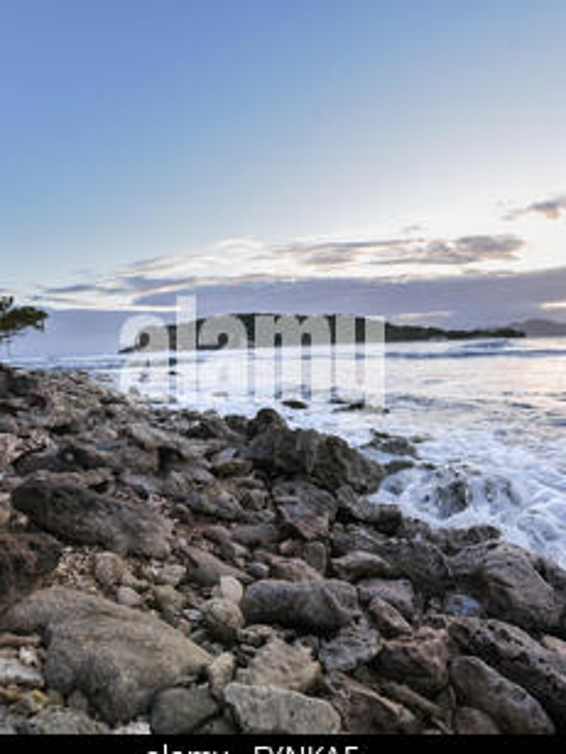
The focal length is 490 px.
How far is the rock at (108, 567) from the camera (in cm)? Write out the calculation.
Endpoints: (92, 570), (127, 570)
Actual size ≈ 23.8 cm
Size in pixels = 127 - 92 = 35 px
Depth = focal length * actual size / size in pixels = 490 * 23.8 / 35 = 333.2 cm
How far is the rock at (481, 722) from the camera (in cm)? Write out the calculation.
Endpoints: (455, 726), (498, 727)
Actual size ≈ 24.1 cm
Size in pixels = sqrt((498 - 455)^2 + (727 - 726)^2) = 43 px
Depth = focal length * actual size / size in pixels = 490 * 24.1 / 43 = 274.6 cm
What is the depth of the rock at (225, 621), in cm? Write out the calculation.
Endpoints: (223, 598), (223, 642)
Actual size ≈ 26.5 cm
Size in pixels = 642 - 598 = 44 px
Depth = focal length * actual size / size in pixels = 490 * 26.5 / 44 = 295.1 cm
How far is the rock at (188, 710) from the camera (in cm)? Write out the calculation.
Endpoints: (149, 714), (220, 709)
Actual size ≈ 30.6 cm
Size in pixels = sqrt((220 - 149)^2 + (714 - 709)^2) = 71 px
Depth = focal length * actual size / size in pixels = 490 * 30.6 / 71 = 211.2 cm
